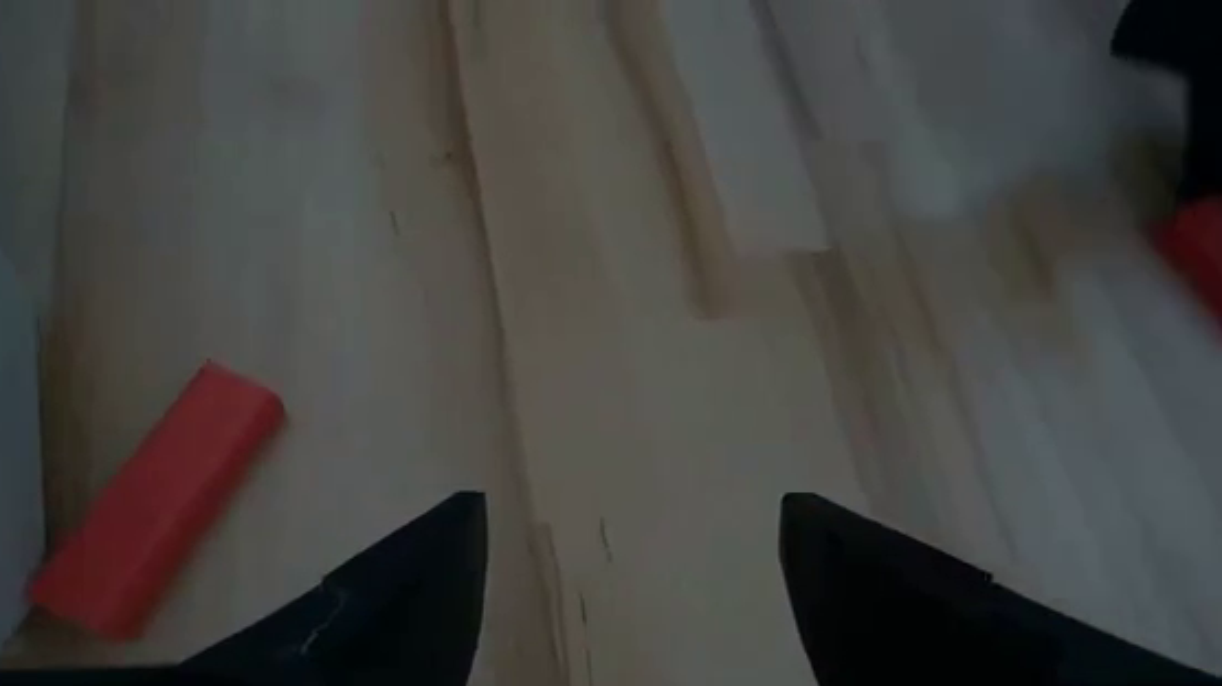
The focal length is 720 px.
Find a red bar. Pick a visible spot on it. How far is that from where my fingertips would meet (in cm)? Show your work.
Where the fingertips would meet: pixel (640, 521), depth ≈ 10.9 cm
Red bar: pixel (152, 498), depth ≈ 19.2 cm
Ahead = object depth - fingertip depth = 19.2 - 10.9 = 8.3 cm
Right of the fingertips ≈ -12.4 cm
Down from the fingertips ≈ 0.8 cm
Distance = √(ahead² + right² + down²) = √(8.3² + (-12.4)² + 0.8²) = 14.9 cm
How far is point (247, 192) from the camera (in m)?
0.248
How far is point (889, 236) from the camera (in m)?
0.291
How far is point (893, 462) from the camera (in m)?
0.251
